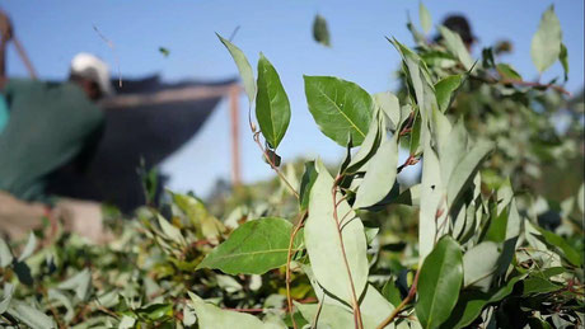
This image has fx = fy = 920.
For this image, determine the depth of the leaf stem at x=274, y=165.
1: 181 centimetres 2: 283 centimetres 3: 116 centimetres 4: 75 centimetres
4: 75 centimetres
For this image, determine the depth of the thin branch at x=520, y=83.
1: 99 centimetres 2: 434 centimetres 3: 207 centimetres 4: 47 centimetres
1: 99 centimetres
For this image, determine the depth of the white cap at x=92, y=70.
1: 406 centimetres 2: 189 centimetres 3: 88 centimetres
1: 406 centimetres
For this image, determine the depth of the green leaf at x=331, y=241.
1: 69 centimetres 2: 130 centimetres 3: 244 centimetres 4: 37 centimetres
1: 69 centimetres
